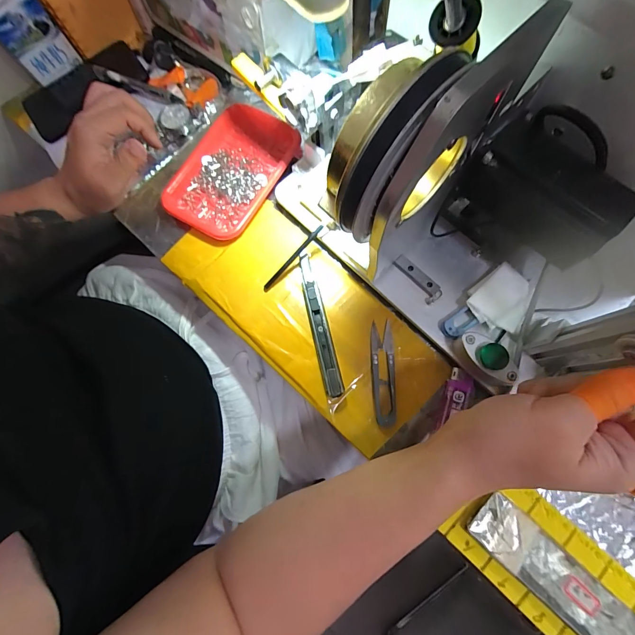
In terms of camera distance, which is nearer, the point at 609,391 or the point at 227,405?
the point at 609,391

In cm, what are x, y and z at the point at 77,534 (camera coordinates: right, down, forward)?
(-16.6, 15.0, 22.2)

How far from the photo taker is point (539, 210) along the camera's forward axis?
0.834ft

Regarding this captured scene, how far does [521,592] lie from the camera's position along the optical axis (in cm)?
26.1

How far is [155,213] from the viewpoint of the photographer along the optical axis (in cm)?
39.8

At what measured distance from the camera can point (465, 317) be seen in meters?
0.320

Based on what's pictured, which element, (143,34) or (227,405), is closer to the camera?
(227,405)

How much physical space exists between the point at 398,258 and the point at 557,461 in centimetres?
21.4

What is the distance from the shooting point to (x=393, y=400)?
1.041ft

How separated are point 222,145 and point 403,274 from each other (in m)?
0.291

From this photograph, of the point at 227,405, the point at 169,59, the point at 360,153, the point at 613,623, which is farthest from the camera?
the point at 169,59

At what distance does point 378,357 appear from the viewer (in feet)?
1.079

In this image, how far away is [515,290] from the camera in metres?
0.313

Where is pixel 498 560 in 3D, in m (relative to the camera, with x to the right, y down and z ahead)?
(0.146, 0.196, 0.260)

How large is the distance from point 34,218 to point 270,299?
11.01 inches

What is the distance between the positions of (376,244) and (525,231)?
139mm

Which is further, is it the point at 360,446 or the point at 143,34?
the point at 143,34

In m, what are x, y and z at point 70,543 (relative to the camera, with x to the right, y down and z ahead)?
(-0.165, 0.151, 0.215)

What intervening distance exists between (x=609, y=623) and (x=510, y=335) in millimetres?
229

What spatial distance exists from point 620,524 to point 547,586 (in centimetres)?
10.7

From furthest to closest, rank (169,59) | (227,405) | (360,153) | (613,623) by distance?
1. (169,59)
2. (227,405)
3. (613,623)
4. (360,153)

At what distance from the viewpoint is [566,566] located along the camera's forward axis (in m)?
0.256

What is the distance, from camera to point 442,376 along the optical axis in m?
0.324
